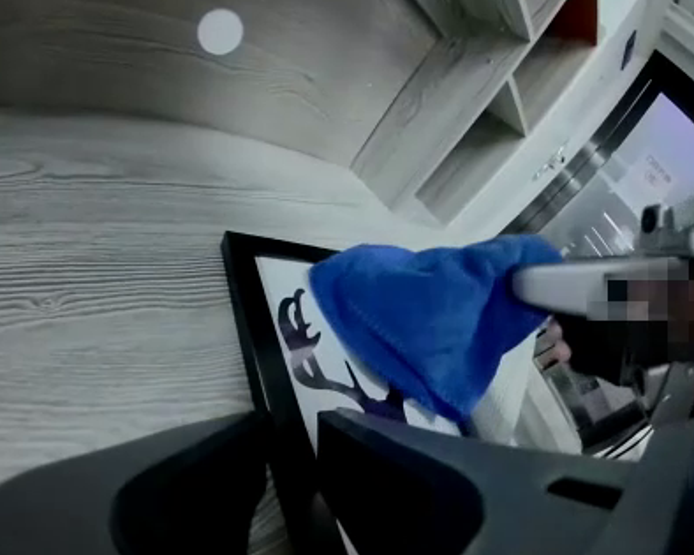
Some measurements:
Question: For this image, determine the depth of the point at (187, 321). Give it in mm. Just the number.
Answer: 113

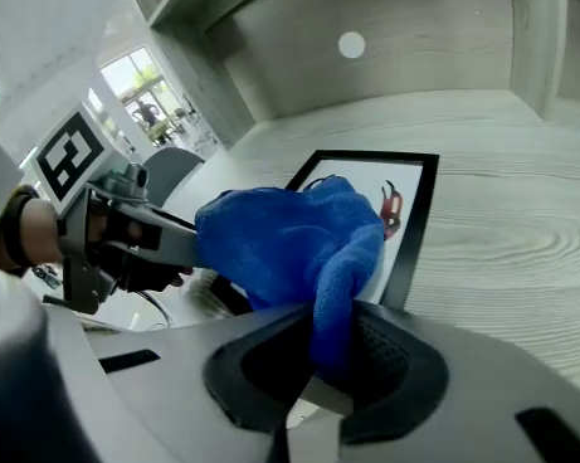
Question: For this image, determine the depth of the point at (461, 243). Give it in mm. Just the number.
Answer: 105

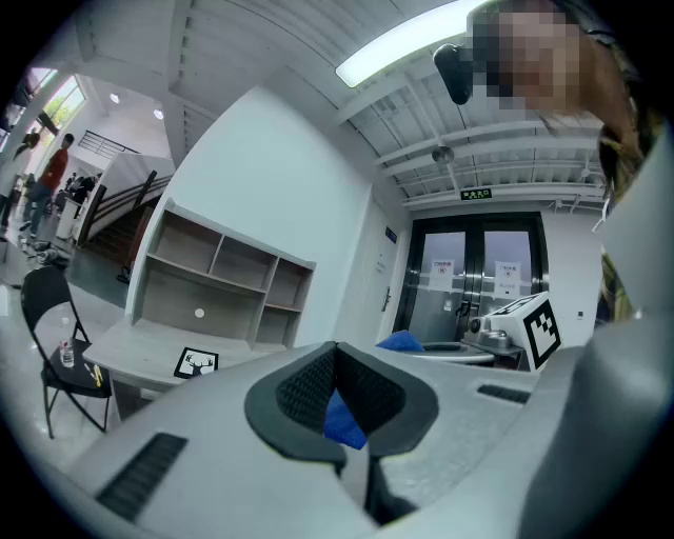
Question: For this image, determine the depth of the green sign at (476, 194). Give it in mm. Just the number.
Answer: 1288

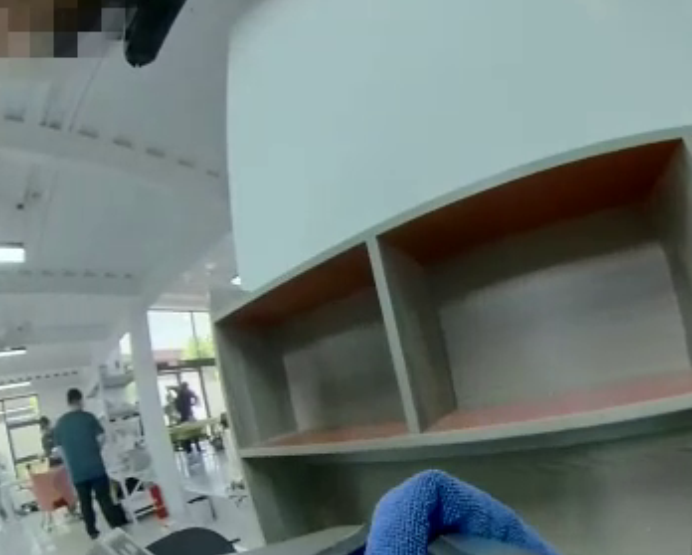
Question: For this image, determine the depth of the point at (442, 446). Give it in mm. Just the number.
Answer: 334

